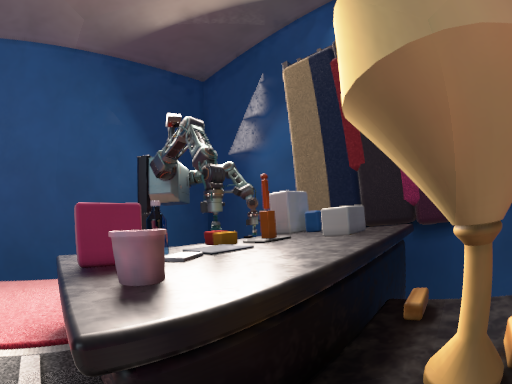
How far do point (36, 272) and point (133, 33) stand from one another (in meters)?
2.590

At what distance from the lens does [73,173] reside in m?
2.065

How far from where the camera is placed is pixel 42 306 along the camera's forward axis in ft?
2.324

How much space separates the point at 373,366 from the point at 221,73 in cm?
339.9

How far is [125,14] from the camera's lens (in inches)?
72.00

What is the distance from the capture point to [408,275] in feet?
4.954

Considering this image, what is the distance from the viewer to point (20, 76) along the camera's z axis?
1.621 metres

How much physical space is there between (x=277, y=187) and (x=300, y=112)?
74.7cm

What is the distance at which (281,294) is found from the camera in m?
0.337

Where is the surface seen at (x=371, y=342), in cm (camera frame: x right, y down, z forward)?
(24.4, 31.7, 43.4)

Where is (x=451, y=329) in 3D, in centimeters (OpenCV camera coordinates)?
(42.3, 29.7, 37.8)

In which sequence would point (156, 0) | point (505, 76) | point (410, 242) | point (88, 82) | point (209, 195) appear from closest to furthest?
1. point (505, 76)
2. point (209, 195)
3. point (410, 242)
4. point (156, 0)
5. point (88, 82)

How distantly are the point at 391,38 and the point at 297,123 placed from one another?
187.5 cm

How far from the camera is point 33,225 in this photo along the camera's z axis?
5.608 feet

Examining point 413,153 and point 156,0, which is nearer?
point 413,153

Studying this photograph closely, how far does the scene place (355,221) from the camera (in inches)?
39.84

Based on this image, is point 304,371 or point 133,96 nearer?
point 304,371

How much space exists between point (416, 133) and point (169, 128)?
1563mm

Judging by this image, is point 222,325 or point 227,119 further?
point 227,119

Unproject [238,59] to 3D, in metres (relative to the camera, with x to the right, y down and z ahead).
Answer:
(-0.217, -1.646, 2.866)

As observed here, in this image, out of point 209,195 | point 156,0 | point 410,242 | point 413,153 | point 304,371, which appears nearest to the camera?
point 413,153

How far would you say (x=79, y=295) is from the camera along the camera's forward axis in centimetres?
28.0

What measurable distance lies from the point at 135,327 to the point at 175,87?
11.031 feet
